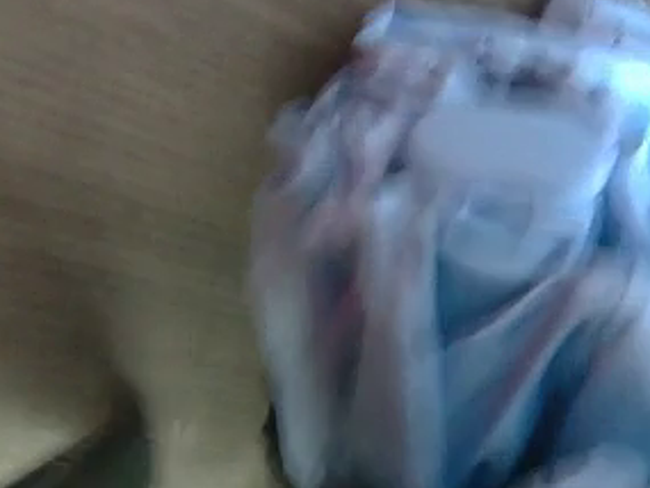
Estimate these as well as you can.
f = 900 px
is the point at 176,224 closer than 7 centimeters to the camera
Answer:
No
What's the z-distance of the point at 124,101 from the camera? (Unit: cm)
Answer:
11.9 centimeters.
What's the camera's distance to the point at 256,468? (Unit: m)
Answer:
About 0.175 meters from the camera.
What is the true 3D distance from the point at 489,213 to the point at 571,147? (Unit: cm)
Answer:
About 1.6 centimeters.
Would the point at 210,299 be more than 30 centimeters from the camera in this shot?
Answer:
No
